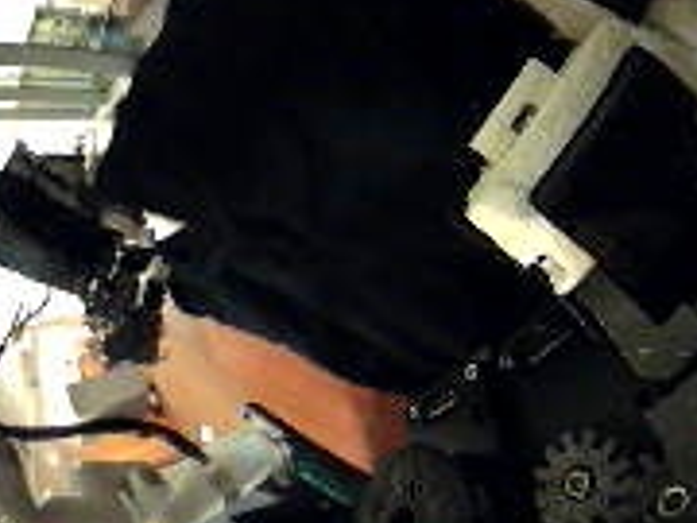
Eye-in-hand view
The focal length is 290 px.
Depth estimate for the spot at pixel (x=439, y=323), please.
185mm
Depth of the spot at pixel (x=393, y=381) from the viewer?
227mm
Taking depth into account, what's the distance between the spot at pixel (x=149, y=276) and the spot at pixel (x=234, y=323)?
112mm
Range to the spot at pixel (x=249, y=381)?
451mm
